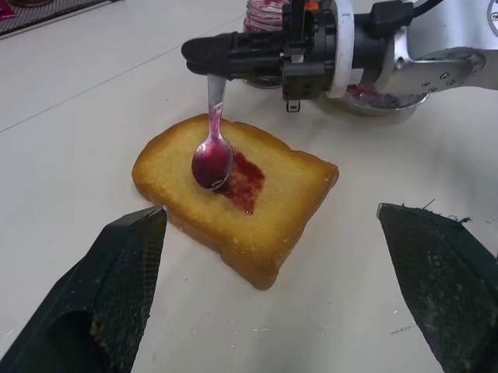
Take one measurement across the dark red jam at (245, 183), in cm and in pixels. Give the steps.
Actual size ≈ 2.5 cm
Edge pixels: (229, 177), (261, 190)
Size in the image = √((261 - 229)² + (190 - 177)²) = 35 px
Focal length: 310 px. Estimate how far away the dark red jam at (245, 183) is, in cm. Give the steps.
Distance = focal length · actual size / size in the image = 310 · 2.5 / 35 = 22.1 cm
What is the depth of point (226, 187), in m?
0.215
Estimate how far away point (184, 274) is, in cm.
19.9
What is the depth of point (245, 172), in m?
0.225
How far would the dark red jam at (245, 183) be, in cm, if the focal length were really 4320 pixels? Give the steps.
Distance = focal length · actual size / size in the image = 4320 · 2.5 / 35 = 308.6 cm
